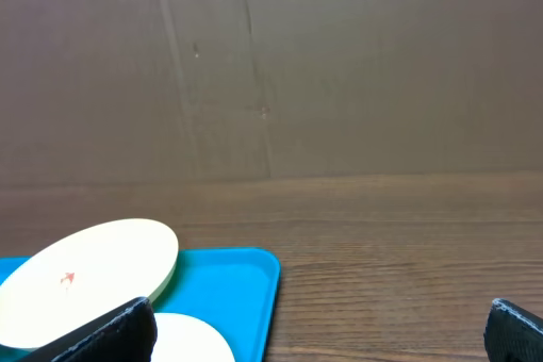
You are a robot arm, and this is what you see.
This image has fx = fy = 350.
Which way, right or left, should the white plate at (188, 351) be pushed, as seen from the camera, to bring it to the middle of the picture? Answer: right
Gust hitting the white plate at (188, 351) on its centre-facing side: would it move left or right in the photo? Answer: left
